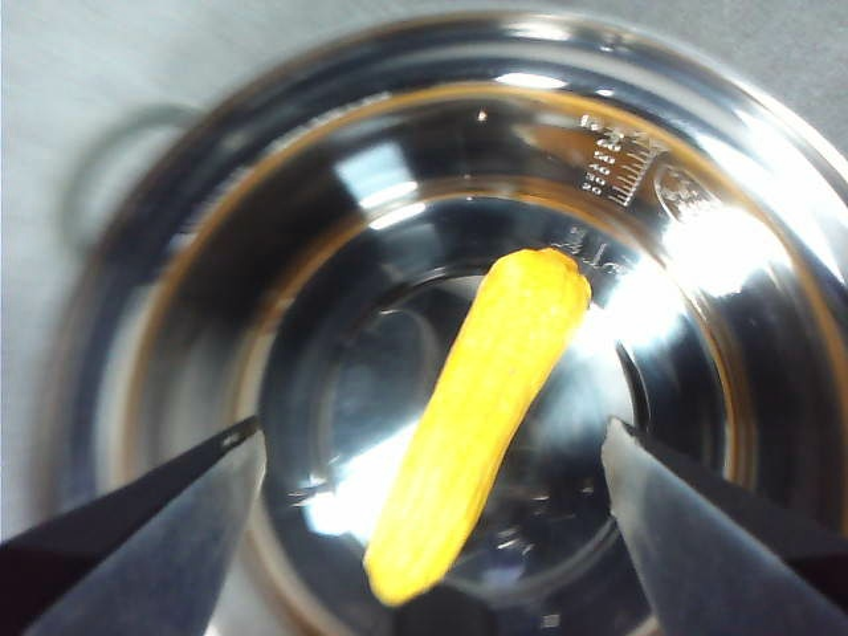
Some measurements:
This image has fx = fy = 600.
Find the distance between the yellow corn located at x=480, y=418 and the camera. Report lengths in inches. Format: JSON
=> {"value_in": 7.9}
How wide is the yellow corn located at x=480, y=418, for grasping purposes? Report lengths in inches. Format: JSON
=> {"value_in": 1.2}
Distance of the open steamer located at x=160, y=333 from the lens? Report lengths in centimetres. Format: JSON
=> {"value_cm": 18.9}
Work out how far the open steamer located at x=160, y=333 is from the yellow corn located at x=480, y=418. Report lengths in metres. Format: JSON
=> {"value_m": 0.106}
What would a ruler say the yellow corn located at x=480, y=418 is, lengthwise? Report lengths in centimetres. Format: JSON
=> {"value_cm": 13.5}
